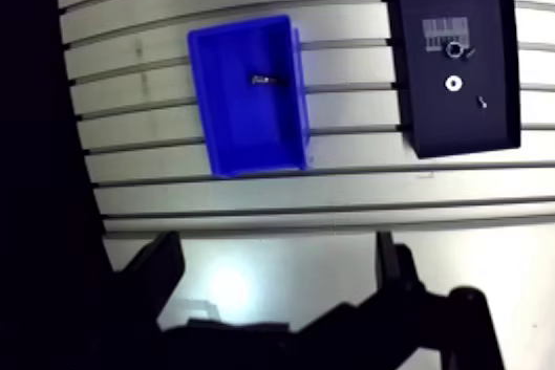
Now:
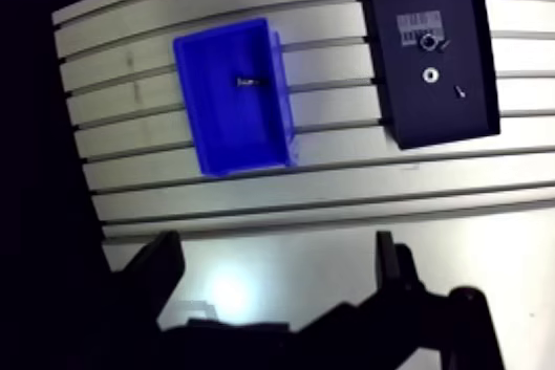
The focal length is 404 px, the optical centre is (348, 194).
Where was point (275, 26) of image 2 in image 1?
[295, 23]
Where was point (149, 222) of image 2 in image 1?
[152, 218]
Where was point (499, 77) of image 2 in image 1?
[523, 89]
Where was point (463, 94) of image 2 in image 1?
[485, 105]
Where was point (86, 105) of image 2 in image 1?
[91, 94]
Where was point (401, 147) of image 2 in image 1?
[419, 155]
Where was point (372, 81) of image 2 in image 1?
[393, 85]
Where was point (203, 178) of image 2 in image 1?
[211, 177]
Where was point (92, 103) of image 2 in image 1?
[97, 92]
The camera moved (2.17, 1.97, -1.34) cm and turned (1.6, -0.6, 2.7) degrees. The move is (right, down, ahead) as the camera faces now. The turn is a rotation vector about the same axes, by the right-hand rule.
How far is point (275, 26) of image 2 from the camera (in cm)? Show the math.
Match in image 1: (295, 23)
Lens distortion: too large to triangulate
Estimated depth ≈ 43.0 cm
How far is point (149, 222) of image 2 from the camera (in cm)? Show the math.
Match in image 1: (152, 218)
Lens distortion: too large to triangulate
Estimated depth ≈ 52.9 cm
